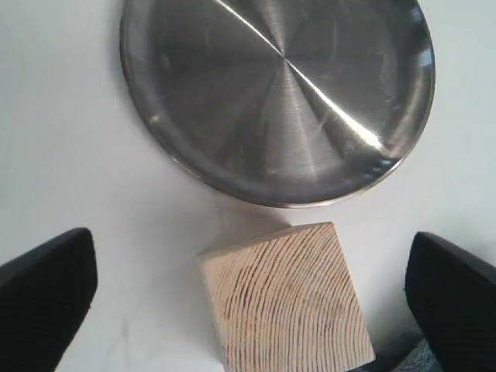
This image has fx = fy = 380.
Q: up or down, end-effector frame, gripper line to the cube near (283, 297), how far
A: 6.5 centimetres down
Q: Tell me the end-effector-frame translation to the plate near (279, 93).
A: 2.8 centimetres right, then 2.3 centimetres up, then 22.1 centimetres forward
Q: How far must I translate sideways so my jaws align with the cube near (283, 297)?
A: 1.9 centimetres right
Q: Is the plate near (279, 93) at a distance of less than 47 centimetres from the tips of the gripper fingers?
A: Yes
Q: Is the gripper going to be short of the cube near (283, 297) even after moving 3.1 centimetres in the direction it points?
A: Yes
